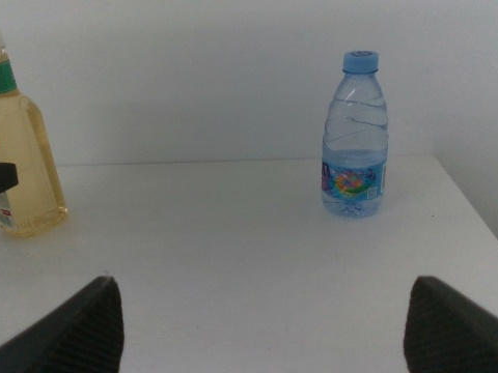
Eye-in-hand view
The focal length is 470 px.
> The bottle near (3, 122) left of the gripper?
yes
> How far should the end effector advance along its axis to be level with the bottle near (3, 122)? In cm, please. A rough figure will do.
Close to 33 cm.
